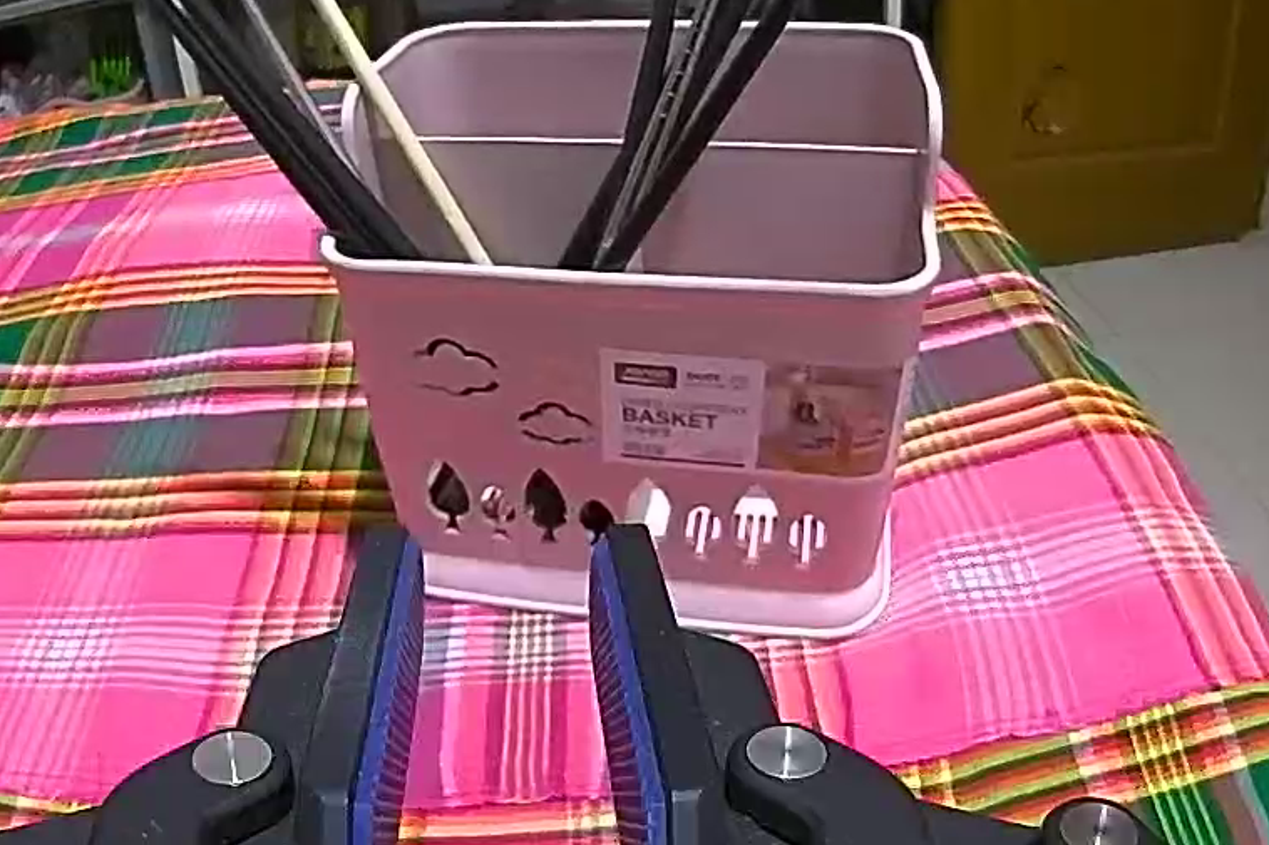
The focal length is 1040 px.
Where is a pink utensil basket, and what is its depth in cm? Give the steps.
Location: (714, 395)
Edges: (347, 324), (918, 333)
Size in pixels = sqrt((918 - 347)**2 + (333 - 324)**2) = 571 px
True size ~ 13.6 cm
Distance = focal length * true size / size in pixels = 1040 * 13.6 / 571 = 24.8 cm
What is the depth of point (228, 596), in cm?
29.8
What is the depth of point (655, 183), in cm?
25.5
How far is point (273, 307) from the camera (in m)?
0.44
